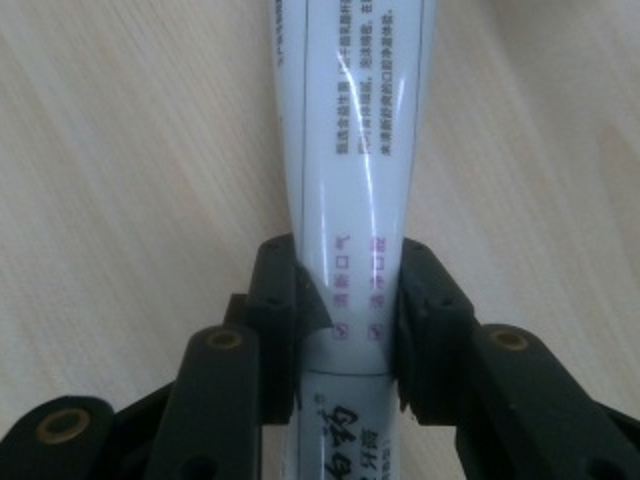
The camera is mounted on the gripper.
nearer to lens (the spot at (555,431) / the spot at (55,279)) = the spot at (555,431)
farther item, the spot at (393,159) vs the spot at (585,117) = the spot at (585,117)
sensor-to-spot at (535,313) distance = 14 centimeters
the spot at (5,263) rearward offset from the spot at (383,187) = 4 centimeters
